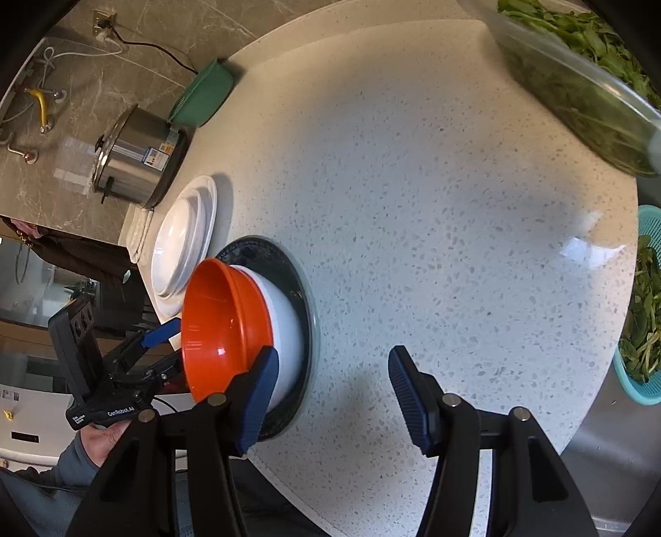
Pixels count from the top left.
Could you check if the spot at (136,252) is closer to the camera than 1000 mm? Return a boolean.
true
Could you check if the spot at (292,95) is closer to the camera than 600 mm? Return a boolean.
true
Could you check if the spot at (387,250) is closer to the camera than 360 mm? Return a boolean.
true
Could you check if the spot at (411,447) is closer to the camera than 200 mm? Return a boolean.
true
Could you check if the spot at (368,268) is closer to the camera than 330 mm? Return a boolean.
true
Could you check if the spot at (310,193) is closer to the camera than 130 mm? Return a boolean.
false
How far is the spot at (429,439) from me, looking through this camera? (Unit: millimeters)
61
